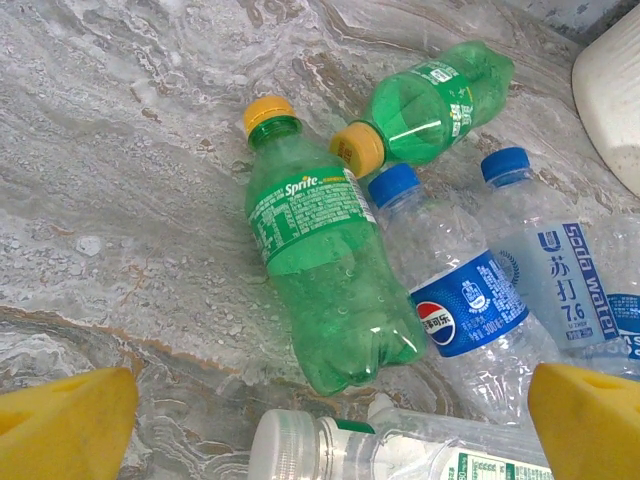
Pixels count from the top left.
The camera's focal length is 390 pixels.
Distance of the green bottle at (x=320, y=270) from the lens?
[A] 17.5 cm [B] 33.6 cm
[A] 17.5 cm
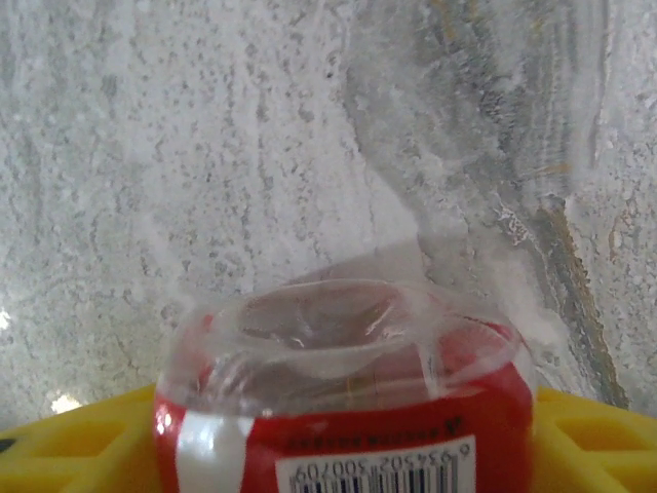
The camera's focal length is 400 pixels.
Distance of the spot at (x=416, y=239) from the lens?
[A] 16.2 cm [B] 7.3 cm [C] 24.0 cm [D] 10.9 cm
[D] 10.9 cm
